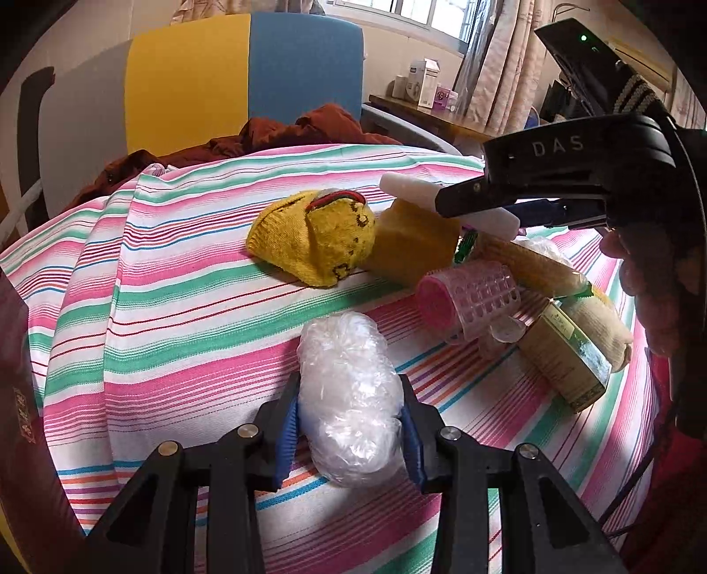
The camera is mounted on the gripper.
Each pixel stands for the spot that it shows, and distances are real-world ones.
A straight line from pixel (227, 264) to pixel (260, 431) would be 12.6 cm long.
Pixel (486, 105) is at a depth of 100.2 cm.
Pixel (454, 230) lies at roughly 16.4 cm from the camera.
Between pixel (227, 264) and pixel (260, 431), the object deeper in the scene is pixel (227, 264).
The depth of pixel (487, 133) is 79.1 cm.
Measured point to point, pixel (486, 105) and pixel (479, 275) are 151.7 cm apart.
